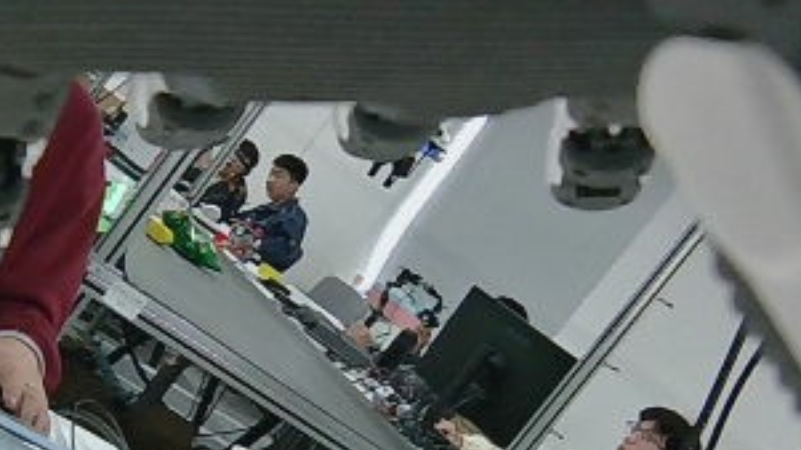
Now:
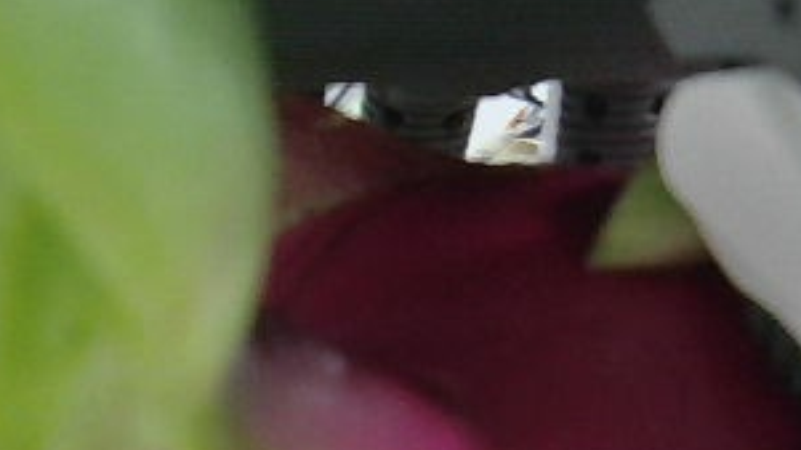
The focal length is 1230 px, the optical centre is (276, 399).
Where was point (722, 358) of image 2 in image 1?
out of view
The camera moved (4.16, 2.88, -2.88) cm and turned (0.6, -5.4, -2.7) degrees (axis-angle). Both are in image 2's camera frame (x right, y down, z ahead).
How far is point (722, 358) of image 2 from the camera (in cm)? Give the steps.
Same point in image 1: out of view, so can't triangulate
Depth by eye ≈ 10.0 cm
